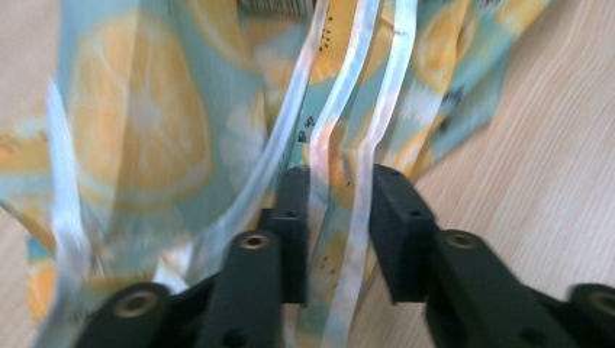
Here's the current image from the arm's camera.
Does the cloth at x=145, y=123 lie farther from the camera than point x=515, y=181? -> no
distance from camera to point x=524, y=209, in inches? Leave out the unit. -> 4.9
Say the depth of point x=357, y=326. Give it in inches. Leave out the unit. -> 4.7
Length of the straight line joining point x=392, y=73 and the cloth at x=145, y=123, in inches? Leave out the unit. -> 3.3
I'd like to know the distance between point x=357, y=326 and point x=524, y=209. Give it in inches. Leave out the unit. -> 3.2
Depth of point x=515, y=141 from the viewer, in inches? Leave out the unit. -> 5.2
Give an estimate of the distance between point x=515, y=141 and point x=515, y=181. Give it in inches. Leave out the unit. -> 0.7
